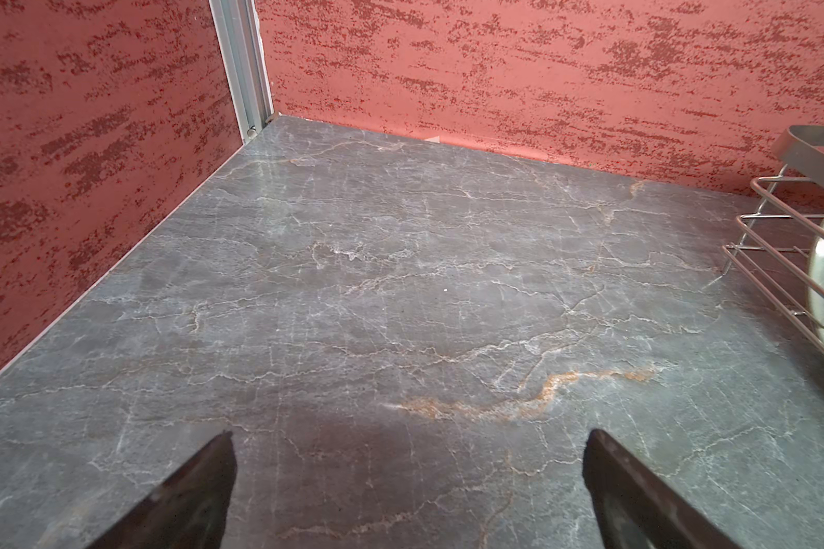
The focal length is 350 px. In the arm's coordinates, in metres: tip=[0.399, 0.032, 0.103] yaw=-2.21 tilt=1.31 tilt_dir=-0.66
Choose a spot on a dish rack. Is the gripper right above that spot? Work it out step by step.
Dish rack: at (795, 148)
Where the gripper would land: (390, 538)
Error right in the image ~ 0.242 m
Error up in the image ~ 0.164 m
Image right, in the arm's axes = (cos(yaw), sin(yaw)) = (cos(-2.21), sin(-2.21)) = (-0.597, -0.803)
Image up, in the arm's axes = (-sin(yaw), cos(yaw)) = (0.803, -0.597)
Move = error right * image right + error up * image up = 0.242 * (-0.597, -0.803) + 0.164 * (0.803, -0.597) = (-0.013, -0.292) m
Goal = tip + move = (0.399, 0.032) + (-0.013, -0.292) = (0.386, -0.260) m
Length of the move = sqrt((-0.013)**2 + (-0.292)**2) = 0.292 m
Lined up (within 0.02 m)? 0.292 >= 0.02, so no
